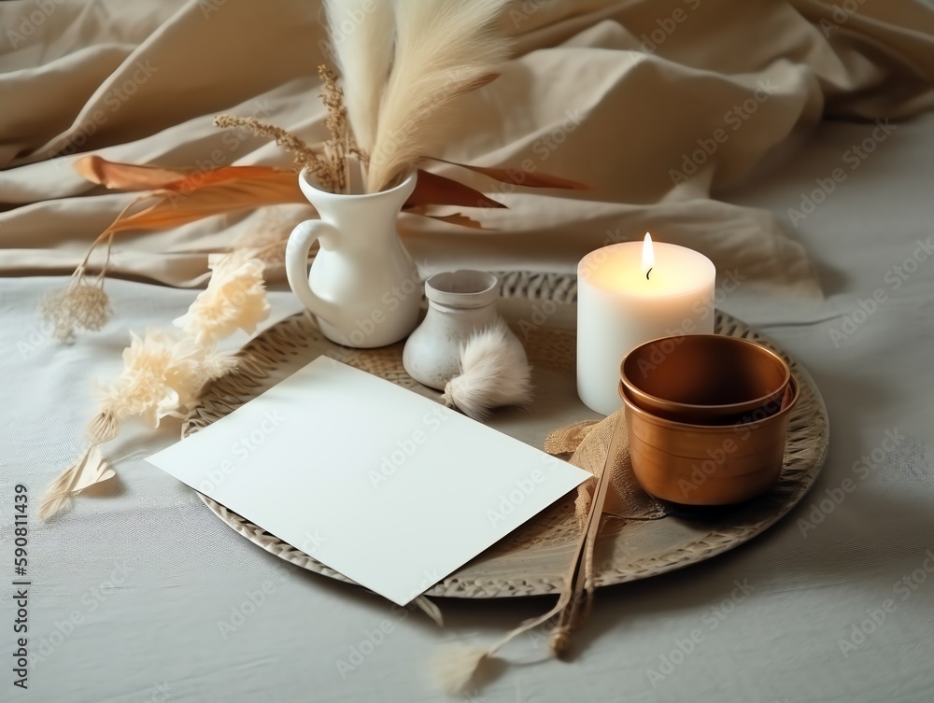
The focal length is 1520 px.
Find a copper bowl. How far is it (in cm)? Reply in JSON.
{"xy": [709, 454], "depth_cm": 73.2}
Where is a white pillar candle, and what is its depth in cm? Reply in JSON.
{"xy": [635, 308], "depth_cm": 82.2}
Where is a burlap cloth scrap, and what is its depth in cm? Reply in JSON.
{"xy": [593, 459], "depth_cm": 79.6}
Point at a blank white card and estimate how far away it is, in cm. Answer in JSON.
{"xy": [368, 476], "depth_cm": 80.0}
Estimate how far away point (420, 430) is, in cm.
83.5
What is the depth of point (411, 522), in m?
0.765
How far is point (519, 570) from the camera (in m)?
0.734
